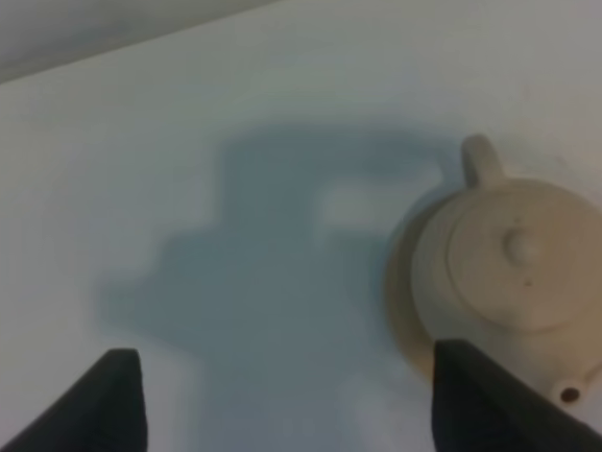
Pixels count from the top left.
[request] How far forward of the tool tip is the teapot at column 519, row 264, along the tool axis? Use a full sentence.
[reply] The fingertips would draw level with the teapot at column 519, row 264 after a forward move of 12.4cm.
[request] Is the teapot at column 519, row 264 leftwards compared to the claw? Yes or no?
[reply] No.
